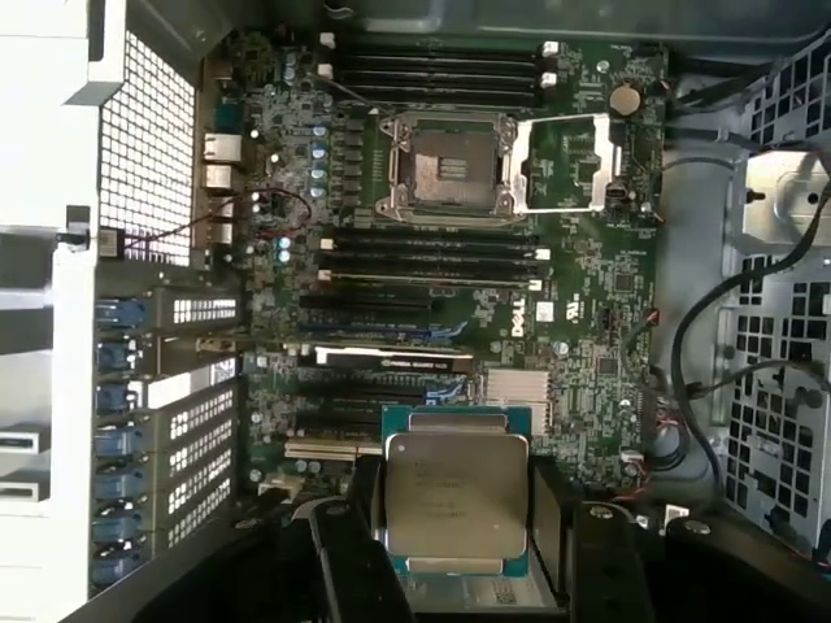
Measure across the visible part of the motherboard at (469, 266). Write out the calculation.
Physical size ≈ 29.2 cm
Edge pixels: (234, 262), (653, 270)
Size in pixels = √((653 − 234)² + (270 − 262)²) = 419 px
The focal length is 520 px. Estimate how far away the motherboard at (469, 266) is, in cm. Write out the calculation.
Depth = focal length × physical size ÷ size in pixels = 520 × 29.2 ÷ 419 = 36.2 cm
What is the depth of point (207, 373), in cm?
31.1
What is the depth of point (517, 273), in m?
0.354
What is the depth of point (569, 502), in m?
0.125
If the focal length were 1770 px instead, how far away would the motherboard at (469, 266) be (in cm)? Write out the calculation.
Depth = focal length × physical size ÷ size in pixels = 1770 × 29.2 ÷ 419 = 123.4 cm
